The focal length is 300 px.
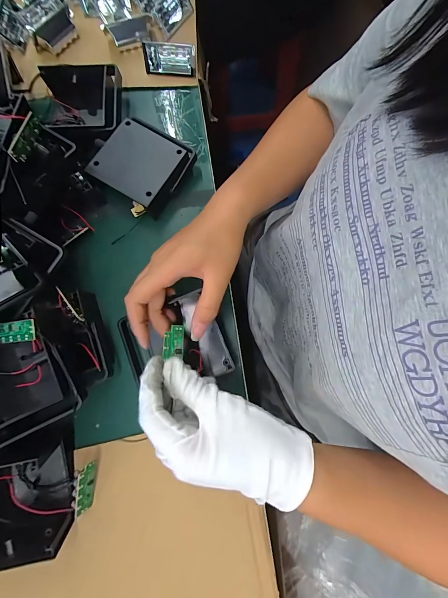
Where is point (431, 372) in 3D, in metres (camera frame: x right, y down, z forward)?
(0.118, 0.041, 0.173)

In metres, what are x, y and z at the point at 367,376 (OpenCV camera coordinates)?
(0.096, 0.050, 0.204)

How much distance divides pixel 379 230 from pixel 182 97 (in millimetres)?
323

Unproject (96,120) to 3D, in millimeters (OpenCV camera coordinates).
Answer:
(-169, -238, 372)

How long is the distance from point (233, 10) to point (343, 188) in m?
0.93

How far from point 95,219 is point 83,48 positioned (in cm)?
26.0

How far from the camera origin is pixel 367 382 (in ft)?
0.68

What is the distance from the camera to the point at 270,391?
1.529ft

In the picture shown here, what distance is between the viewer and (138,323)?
25.4 cm

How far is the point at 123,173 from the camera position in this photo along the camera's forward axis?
1.040ft

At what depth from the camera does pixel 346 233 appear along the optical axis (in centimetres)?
21.1

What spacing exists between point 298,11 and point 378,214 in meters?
1.02

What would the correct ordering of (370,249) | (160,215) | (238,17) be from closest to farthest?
(370,249)
(160,215)
(238,17)

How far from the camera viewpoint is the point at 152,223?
1.139ft

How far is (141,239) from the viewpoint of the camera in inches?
13.66

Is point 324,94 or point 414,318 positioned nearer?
point 414,318

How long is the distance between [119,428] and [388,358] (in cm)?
26.5

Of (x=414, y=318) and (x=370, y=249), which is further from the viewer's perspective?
(x=370, y=249)

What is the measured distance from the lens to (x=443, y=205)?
0.17 meters

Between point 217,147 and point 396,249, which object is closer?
point 396,249

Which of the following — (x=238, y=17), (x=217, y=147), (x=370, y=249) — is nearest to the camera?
(x=370, y=249)

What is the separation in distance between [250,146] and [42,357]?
107.5 centimetres

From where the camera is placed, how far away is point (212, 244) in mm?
255
